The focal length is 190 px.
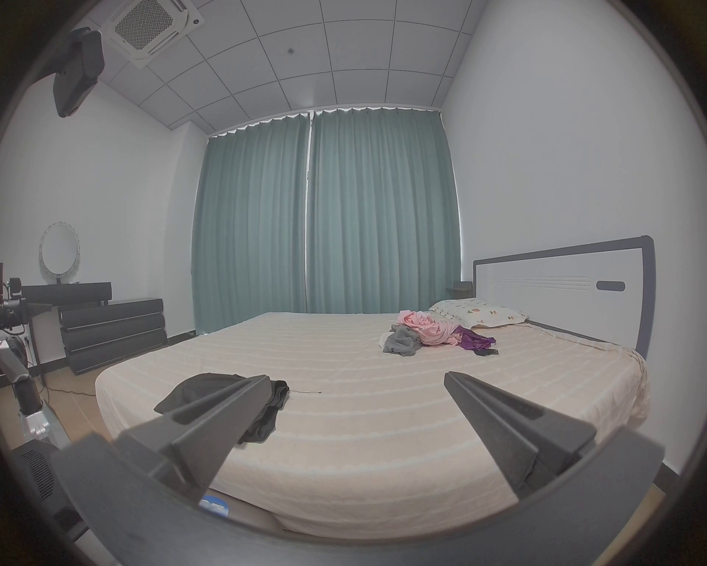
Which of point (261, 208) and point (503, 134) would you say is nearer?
point (503, 134)

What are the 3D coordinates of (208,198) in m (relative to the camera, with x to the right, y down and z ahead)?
(-1.940, -1.142, 2.046)

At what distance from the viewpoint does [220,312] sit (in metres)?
2.084

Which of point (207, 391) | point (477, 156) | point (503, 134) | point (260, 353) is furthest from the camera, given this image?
point (477, 156)

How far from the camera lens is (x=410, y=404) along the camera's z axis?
0.416m

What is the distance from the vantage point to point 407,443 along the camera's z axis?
0.950 feet

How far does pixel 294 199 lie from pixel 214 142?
5.988 feet

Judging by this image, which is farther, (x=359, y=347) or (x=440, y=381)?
(x=359, y=347)

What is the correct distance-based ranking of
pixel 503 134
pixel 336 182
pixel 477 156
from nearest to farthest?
pixel 503 134, pixel 477 156, pixel 336 182

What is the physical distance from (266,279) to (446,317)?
1820mm

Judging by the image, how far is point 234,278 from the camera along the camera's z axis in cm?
205.3

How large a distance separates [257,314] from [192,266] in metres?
1.201

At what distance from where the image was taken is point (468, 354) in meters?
0.673

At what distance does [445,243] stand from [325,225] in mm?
1286

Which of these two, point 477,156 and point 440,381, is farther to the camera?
point 477,156

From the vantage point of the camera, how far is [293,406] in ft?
1.348

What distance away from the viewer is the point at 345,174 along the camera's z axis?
6.304 feet

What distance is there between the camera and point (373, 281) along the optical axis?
1945 mm

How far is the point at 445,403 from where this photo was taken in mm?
399

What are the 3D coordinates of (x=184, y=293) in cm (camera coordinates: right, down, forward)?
(-215.4, 12.4, 193.8)

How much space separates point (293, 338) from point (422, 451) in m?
0.833

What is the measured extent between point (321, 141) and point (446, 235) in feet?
5.905

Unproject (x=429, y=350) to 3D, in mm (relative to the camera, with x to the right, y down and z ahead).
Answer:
(323, 282, 751)
